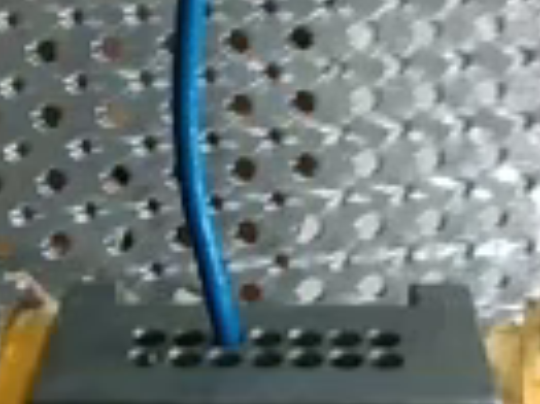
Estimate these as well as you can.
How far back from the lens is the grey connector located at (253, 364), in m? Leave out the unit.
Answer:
0.121
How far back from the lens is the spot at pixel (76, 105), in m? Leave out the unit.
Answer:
0.393
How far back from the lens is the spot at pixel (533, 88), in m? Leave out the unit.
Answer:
0.403
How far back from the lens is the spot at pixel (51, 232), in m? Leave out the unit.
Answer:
0.394
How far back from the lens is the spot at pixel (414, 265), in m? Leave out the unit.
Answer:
0.402
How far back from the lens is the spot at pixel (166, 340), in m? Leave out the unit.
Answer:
0.126
